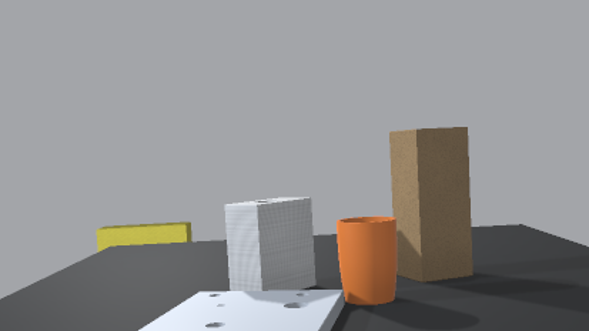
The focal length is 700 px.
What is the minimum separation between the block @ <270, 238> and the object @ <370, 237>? ~5.2 cm
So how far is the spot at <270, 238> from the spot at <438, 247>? ~14.5 cm
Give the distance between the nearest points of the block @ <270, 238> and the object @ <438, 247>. ~7.7 cm
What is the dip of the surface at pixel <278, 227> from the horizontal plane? ~90°
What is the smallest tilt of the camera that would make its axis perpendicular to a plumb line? ~1°
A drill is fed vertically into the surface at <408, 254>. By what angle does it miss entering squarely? ~90°
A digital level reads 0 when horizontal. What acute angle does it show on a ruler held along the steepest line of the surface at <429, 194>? ~90°
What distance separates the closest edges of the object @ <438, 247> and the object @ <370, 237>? ~5.0 cm
